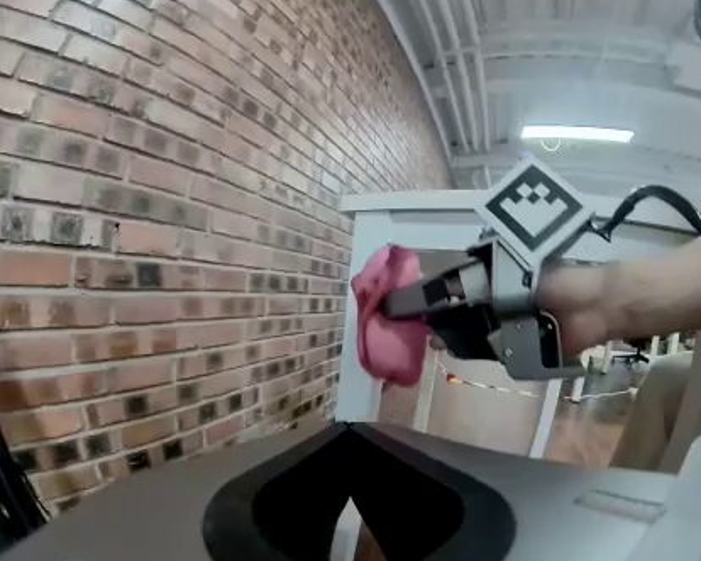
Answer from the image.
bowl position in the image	Not in view
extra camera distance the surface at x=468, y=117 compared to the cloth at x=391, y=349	211.4 centimetres
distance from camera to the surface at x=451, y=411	126.5 centimetres
